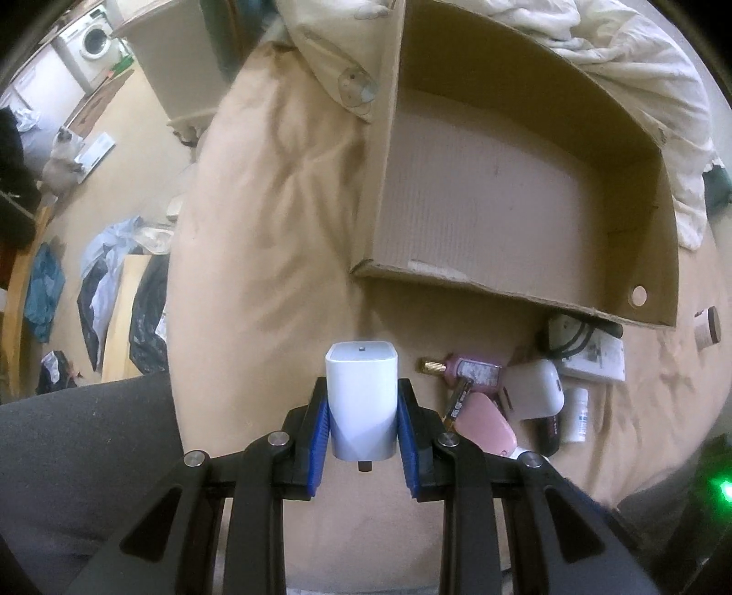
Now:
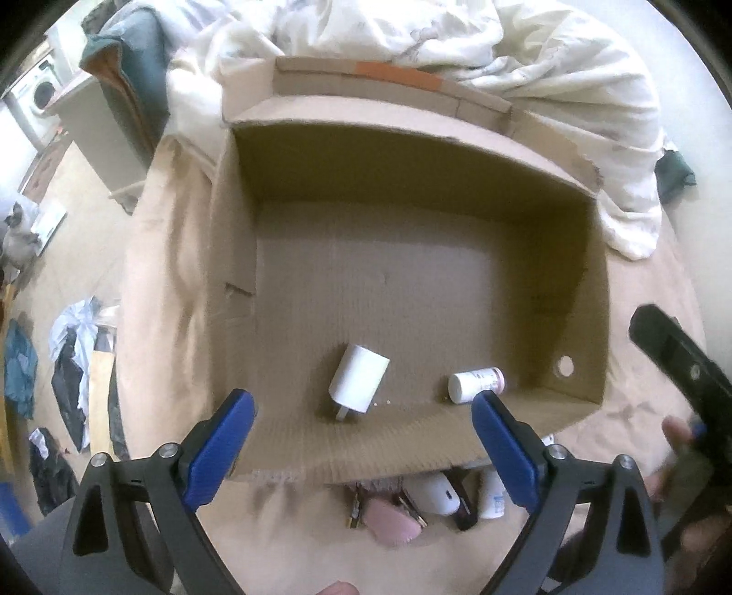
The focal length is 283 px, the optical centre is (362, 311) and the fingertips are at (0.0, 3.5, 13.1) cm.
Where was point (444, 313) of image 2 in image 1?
[542, 215]
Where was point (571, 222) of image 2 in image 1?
[642, 169]
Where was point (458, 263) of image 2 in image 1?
[553, 178]
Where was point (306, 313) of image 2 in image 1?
[425, 177]
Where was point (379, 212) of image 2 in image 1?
[490, 118]
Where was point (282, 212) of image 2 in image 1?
[409, 95]
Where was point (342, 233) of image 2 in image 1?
[460, 124]
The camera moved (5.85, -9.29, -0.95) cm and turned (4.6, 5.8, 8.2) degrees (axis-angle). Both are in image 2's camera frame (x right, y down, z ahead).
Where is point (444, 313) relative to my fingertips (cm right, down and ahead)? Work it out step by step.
In image 1: (542, 215)
Lens distortion: too large to triangulate
Depth ≈ 24.4 cm
Right of the camera = (x − centre x) × depth ÷ focal length = (444 − 362) × 24.4 ÷ 283 = 7.1 cm
Down from the camera = (y − centre y) × depth ÷ focal length = (313 − 311) × 24.4 ÷ 283 = 0.2 cm
From the fingertips = (right, down, depth) − fingertips = (7.1, 0.2, 24.4) − (0.0, 3.5, 13.1) = (7.1, -3.3, 11.3) cm
Between the fingers? no
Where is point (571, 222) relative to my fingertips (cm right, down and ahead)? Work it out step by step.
In image 1: (642, 169)
Lens distortion: too large to triangulate
Depth ≈ 20.1 cm
Right of the camera ≈ 19.4 cm
Down from the camera ≈ -8.3 cm
From the fingertips = (right, down, depth) − fingertips = (19.4, -8.3, 20.1) − (0.0, 3.5, 13.1) = (19.4, -11.8, 7.0) cm
Between the fingers? no
